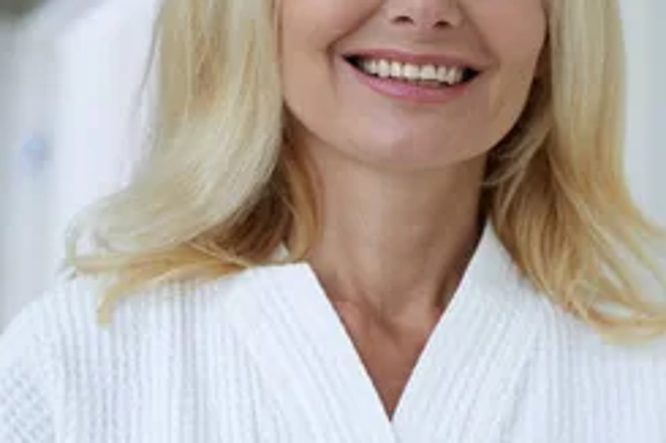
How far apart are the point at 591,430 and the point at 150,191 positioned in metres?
0.35

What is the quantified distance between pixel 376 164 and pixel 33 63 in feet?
8.37

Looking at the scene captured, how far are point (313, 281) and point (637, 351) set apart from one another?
234mm

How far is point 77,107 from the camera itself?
3939 mm

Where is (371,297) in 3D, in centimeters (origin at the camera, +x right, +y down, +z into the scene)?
(3, 5, 142)

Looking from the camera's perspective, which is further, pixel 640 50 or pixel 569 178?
pixel 640 50

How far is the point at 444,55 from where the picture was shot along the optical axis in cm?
133

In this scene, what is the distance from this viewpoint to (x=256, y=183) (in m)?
1.40

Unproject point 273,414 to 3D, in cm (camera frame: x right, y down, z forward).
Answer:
(-4, 13, 131)

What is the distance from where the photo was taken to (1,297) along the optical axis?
375cm

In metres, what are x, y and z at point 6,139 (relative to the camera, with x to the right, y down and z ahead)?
(-0.62, -0.15, 3.83)

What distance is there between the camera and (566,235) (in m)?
1.49

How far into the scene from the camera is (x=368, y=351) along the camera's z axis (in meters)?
1.38

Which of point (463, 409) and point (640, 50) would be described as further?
point (640, 50)

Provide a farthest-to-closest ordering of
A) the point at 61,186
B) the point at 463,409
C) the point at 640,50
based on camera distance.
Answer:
the point at 61,186
the point at 640,50
the point at 463,409

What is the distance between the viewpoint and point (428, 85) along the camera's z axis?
1.34 metres

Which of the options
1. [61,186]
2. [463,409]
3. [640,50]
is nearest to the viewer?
[463,409]

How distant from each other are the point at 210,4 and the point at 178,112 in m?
0.09

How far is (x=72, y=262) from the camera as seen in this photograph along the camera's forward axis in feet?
4.55

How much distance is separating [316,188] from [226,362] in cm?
17

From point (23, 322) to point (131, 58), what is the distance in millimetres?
2846

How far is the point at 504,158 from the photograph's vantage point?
150 cm

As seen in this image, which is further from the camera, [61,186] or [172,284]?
[61,186]
